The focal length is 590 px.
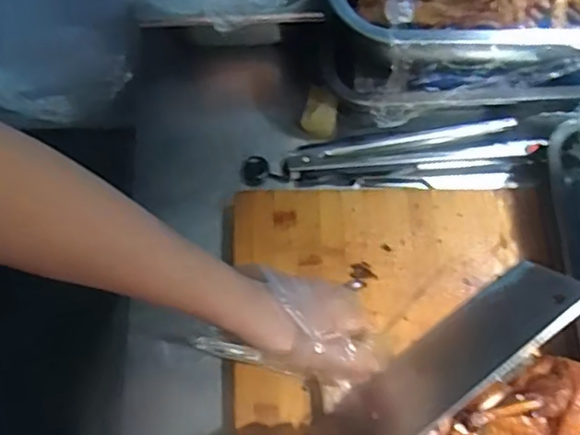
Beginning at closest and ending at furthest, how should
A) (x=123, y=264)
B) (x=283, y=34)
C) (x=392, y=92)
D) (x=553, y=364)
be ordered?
1. (x=123, y=264)
2. (x=553, y=364)
3. (x=392, y=92)
4. (x=283, y=34)

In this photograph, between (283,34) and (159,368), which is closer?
(159,368)

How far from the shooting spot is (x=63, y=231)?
0.304m

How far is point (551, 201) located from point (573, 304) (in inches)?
9.44

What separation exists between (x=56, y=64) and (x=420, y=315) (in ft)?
1.448

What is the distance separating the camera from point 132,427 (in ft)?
1.523

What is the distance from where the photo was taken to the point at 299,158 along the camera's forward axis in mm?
541

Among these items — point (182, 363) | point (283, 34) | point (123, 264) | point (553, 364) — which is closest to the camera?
point (123, 264)

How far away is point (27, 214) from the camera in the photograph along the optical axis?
11.66 inches

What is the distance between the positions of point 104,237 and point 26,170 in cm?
4.6

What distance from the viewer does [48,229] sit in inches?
11.86

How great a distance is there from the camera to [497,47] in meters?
0.495

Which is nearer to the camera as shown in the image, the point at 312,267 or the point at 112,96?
the point at 312,267

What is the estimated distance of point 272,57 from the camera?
615mm

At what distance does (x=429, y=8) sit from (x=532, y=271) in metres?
0.262

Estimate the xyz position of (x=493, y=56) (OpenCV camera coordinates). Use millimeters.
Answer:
(166, -126, 500)

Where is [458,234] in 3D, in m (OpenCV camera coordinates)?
(0.144, 0.017, 0.503)

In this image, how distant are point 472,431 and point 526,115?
29.4 cm

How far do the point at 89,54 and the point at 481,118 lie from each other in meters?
0.382

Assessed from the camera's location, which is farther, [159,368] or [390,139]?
[390,139]

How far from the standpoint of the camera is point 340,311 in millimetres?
406

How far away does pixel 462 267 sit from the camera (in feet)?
1.604

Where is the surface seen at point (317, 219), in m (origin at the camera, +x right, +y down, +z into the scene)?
(0.024, 0.005, 0.505)
